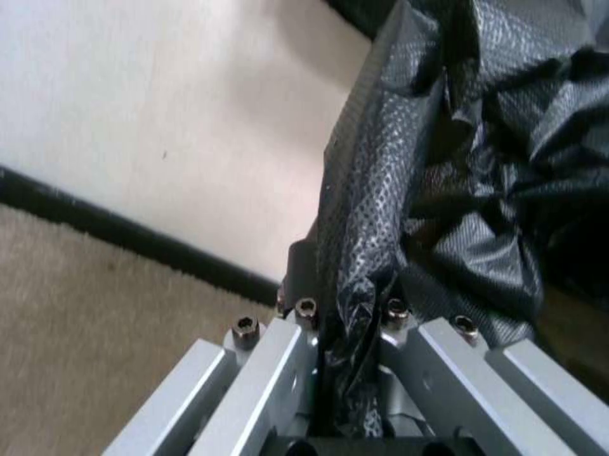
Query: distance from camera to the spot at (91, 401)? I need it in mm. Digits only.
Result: 376
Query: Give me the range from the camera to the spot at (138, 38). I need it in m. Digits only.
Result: 0.321
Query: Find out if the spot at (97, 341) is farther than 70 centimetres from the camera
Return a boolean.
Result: false
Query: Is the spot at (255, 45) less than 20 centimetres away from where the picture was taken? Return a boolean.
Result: false
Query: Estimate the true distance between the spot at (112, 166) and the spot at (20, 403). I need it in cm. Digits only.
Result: 22.8
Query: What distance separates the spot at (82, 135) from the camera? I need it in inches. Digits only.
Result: 15.1
